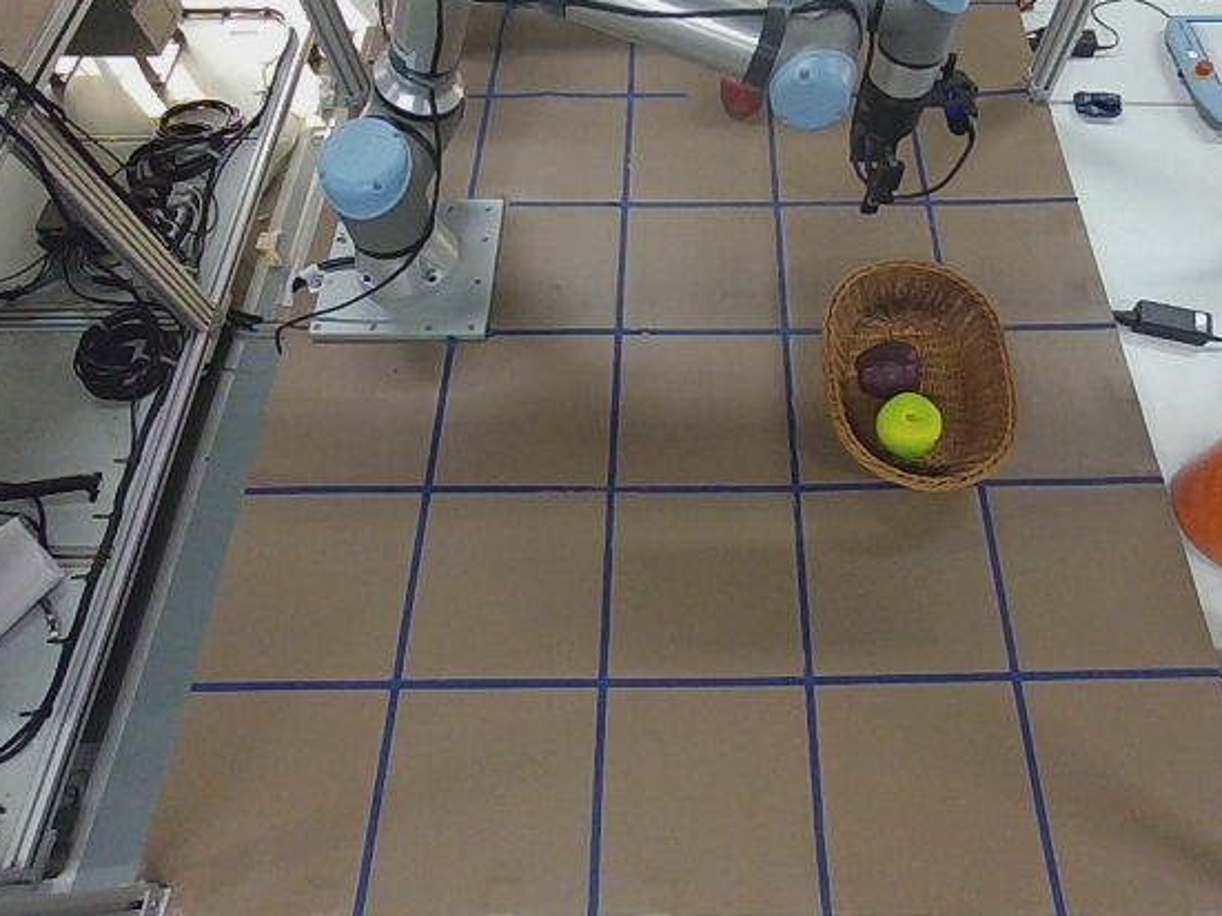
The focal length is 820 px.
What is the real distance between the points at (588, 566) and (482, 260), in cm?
50.1
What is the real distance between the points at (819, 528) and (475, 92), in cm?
96.0
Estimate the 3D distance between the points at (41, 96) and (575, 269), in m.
1.055
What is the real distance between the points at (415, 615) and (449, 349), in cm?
37.4
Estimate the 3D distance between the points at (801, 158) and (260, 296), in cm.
160.2
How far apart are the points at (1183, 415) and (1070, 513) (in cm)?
30.7
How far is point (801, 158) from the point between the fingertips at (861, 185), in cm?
29.8
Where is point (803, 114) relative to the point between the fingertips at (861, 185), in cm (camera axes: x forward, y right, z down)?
-29.8, -11.4, 0.1
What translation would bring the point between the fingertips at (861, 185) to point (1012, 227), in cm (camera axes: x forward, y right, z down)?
19.9, 27.4, 2.0
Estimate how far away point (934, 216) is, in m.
1.283
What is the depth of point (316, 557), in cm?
102.3
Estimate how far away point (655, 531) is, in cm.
103.7
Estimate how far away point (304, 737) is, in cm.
91.9
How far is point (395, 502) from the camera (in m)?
1.057
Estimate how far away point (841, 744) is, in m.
0.913
